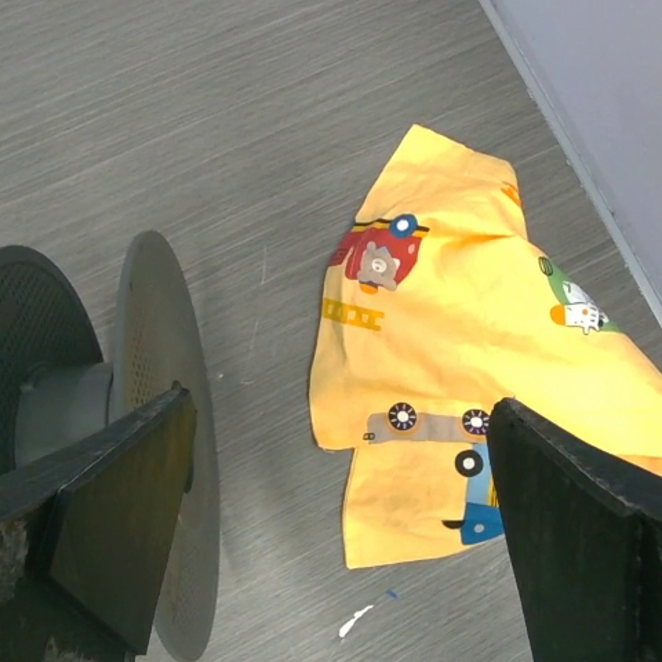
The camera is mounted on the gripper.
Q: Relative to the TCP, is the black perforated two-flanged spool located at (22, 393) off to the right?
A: no
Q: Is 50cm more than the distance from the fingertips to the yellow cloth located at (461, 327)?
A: yes
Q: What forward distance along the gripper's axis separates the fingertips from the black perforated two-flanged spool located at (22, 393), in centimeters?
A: 6.5
